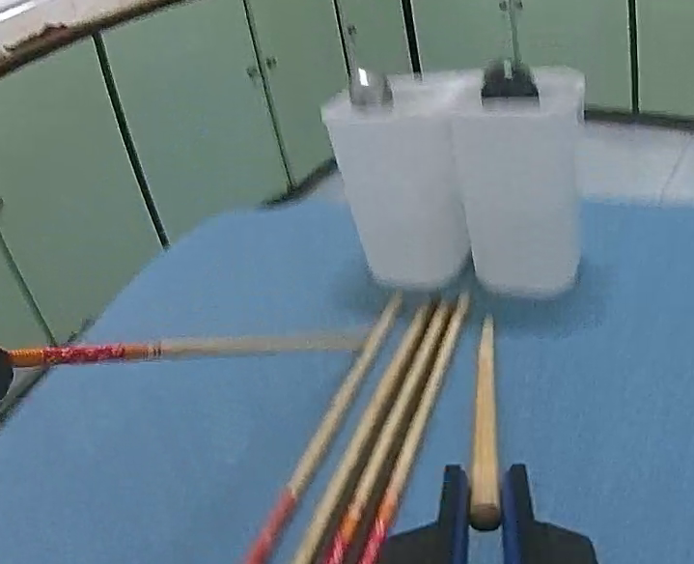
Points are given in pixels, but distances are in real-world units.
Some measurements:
Q: Can you measure the point at (132, 461) to the point at (108, 381)?
A: Roughly 3.6in in a straight line.
Q: Out of the point at (275, 14) and the point at (132, 461), which is closer in?
A: That's the point at (132, 461).
Q: From where the camera is, is the point at (108, 381) the more distant one compared to the point at (543, 312)?
A: yes
Q: How far is the point at (552, 127) from me, looking through this camera?
A: Looks like 11.0in.
Q: Determine the distance from the point at (552, 127) to the point at (543, 312).
A: ~4.3in
Q: How far from the camera would you say the point at (191, 199) is?
A: It's roughly 65.3in from the lens.
